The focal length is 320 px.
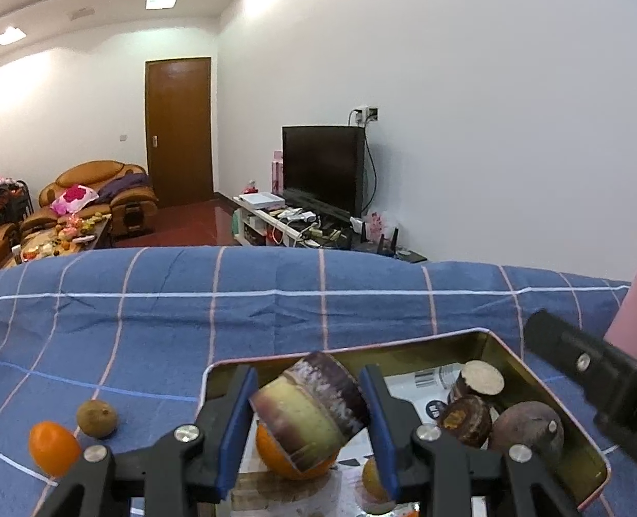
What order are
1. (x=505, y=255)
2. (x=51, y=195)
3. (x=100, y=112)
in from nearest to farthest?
(x=505, y=255) < (x=51, y=195) < (x=100, y=112)

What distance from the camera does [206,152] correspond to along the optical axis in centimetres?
395.3

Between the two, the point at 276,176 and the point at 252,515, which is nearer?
the point at 252,515

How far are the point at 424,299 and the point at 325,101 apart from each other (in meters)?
1.856

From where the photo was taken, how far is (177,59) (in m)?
3.264

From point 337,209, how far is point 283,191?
24.02 inches

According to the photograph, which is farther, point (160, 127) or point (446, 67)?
point (160, 127)

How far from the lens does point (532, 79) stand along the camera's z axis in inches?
29.91

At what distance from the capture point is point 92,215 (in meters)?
1.862

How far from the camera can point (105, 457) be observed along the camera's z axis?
0.053m

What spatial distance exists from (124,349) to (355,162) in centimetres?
137.7

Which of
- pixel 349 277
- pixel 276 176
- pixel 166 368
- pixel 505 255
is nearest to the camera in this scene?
pixel 166 368

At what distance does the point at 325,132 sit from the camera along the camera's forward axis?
1.592 metres

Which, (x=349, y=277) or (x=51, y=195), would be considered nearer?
(x=349, y=277)

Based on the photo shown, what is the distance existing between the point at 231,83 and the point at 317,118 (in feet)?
6.419

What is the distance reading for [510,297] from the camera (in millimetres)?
250

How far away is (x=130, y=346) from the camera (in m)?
0.222

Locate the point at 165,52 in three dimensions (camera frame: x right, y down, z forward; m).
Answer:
(-1.936, -2.781, 3.139)

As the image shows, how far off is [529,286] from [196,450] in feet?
0.999

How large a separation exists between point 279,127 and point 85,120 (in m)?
2.722

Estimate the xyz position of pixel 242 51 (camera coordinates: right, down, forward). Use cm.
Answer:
(-76.6, -223.2, 277.0)

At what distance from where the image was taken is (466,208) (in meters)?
1.136

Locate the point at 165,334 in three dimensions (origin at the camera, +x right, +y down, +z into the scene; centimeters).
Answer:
(-12.5, 5.9, 23.0)
